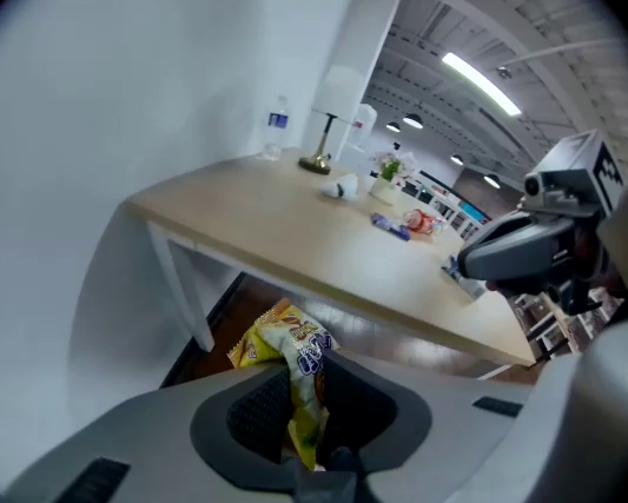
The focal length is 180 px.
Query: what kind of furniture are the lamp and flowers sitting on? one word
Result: table
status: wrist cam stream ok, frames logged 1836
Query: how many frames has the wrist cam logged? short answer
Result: 1836 frames
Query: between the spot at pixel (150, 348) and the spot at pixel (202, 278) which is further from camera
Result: spot at pixel (202, 278)
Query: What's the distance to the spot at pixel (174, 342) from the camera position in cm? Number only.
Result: 48.5
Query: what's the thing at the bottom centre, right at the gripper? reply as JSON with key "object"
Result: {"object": "yellow and white snack bag"}
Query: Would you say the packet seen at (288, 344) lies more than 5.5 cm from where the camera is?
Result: yes
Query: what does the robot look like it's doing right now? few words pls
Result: picking up or moving items
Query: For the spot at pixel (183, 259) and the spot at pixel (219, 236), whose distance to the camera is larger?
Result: spot at pixel (183, 259)
